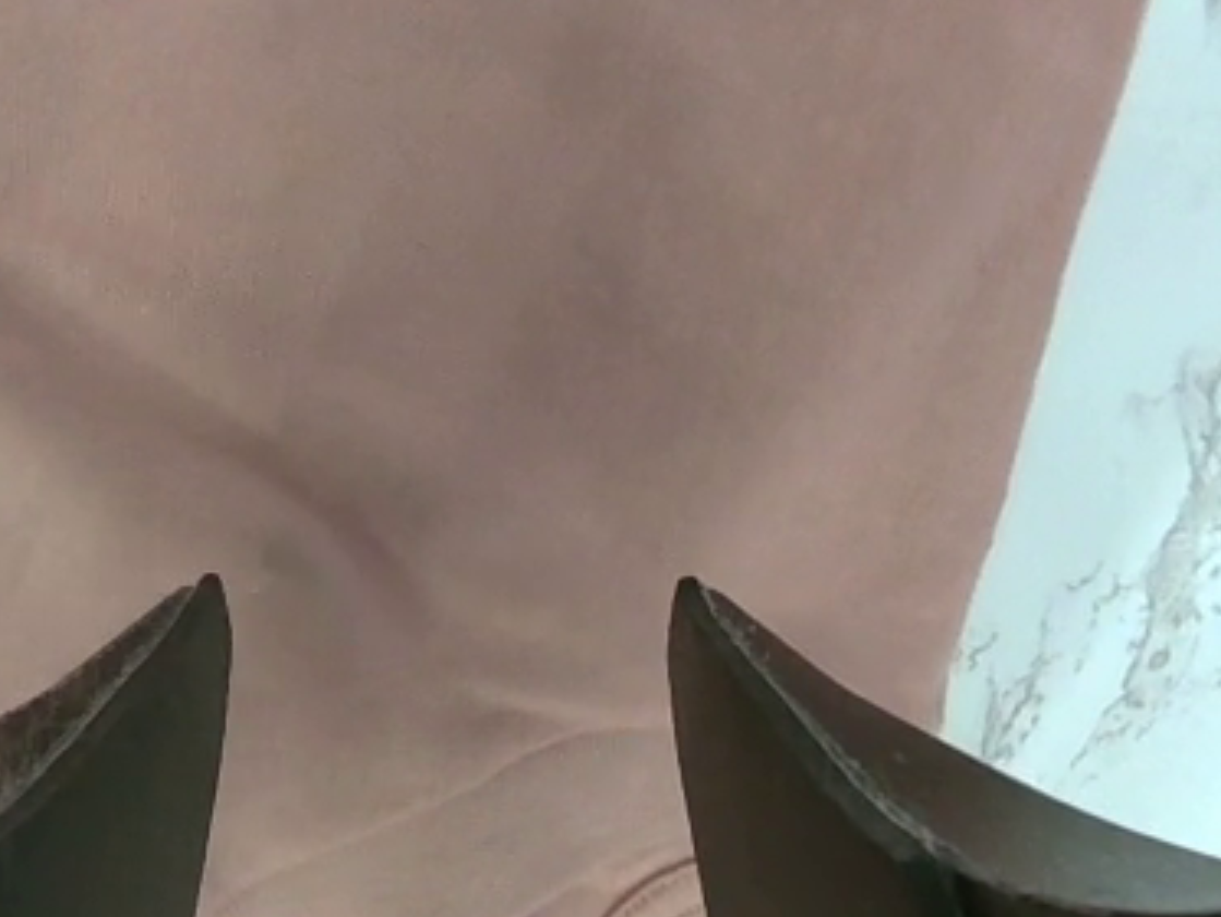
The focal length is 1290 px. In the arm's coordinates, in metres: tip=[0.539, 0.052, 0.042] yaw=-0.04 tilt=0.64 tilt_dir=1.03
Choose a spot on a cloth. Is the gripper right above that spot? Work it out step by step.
Cloth: pixel (437, 149)
Going straight down, the gripper lands at: (385, 541)
Offset right in the picture ≈ 0.007 m
Offset up in the picture ≈ 0.051 m
Picture right, in the arm's axes = (cos(yaw), sin(yaw)) = (cos(-0.04), sin(-0.04)) = (0.999, -0.040)
Picture up, in the arm's axes = (-sin(yaw), cos(yaw)) = (0.040, 0.999)
Move = offset right × picture right + offset up × picture up = 0.007 × (0.999, -0.040) + 0.051 × (0.040, 0.999) = (0.009, 0.051) m
Goal = tip + move = (0.539, 0.052) + (0.009, 0.051) = (0.548, 0.103) m
Distance to move = √(0.009² + 0.051²) = 0.052 m
Lined up (within 0.02 m)? 0.052 ≥ 0.02, so no
